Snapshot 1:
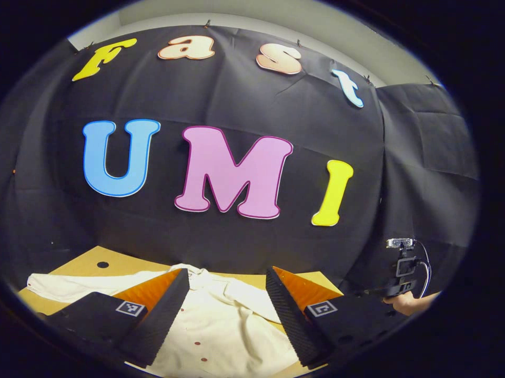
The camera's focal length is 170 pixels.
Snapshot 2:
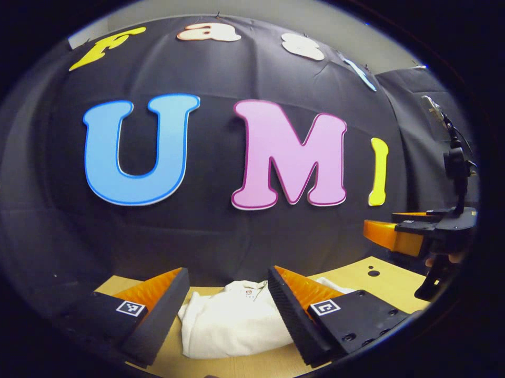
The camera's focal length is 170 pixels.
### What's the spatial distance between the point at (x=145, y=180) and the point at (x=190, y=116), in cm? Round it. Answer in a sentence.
The real-world distance between the point at (x=145, y=180) and the point at (x=190, y=116) is approximately 20 centimeters.

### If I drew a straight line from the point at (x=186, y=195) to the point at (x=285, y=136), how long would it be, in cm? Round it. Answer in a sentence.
The point at (x=186, y=195) and the point at (x=285, y=136) sit about 29 centimeters from each other.

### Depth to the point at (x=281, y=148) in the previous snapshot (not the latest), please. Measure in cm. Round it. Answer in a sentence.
The camera's distance to the point at (x=281, y=148) in the previous snapshot (not the latest) comes out to 55 centimeters.

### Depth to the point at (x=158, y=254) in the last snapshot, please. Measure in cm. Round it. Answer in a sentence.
Seen from the camera, the point at (x=158, y=254) in the last snapshot lies at a depth of 38 centimeters.

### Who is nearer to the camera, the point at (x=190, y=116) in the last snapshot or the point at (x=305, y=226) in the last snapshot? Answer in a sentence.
Between the point at (x=190, y=116) in the last snapshot and the point at (x=305, y=226) in the last snapshot, the one that comes first in depth is the point at (x=190, y=116) in the last snapshot.

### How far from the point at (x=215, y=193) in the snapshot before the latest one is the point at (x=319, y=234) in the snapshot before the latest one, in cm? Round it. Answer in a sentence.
Measured point to point, the point at (x=319, y=234) in the snapshot before the latest one and the point at (x=215, y=193) in the snapshot before the latest one are 48 centimeters apart.

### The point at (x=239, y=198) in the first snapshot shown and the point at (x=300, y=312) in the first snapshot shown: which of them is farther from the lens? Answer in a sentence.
Of the point at (x=239, y=198) in the first snapshot shown and the point at (x=300, y=312) in the first snapshot shown, the one farther from the camera is the point at (x=239, y=198) in the first snapshot shown.

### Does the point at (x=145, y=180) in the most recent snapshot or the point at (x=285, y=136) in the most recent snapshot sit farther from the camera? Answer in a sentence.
Checking the point at (x=145, y=180) in the most recent snapshot against the point at (x=285, y=136) in the most recent snapshot, the farther from the camera turns out to be the point at (x=285, y=136) in the most recent snapshot.

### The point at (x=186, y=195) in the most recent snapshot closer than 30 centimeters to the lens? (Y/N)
N

